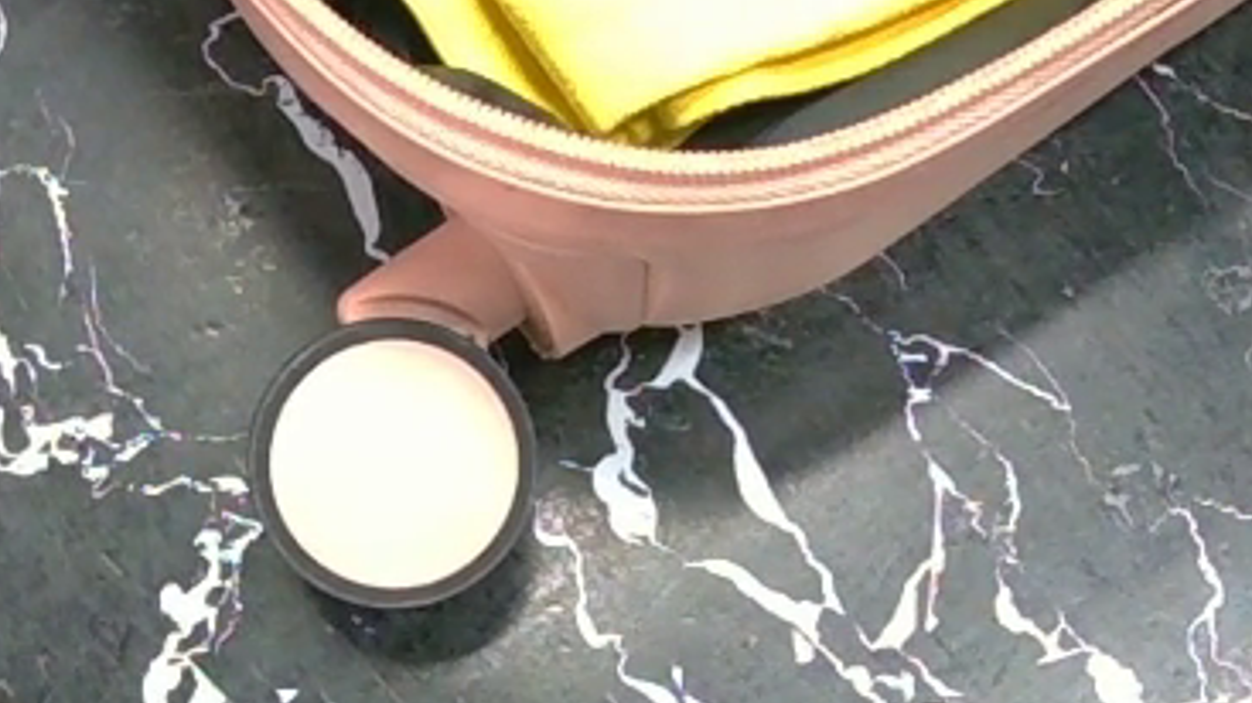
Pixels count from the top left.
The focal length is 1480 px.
Prompt: If this photo were rotated a quarter turn clockwise, which part would the round wheel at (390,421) end up in, bottom or top?
A) top
B) bottom
Response: A) top

Prompt: If the round wheel must leave the photo by the nearest side, which way does it travel, right or left?
A) left
B) right
Response: A) left

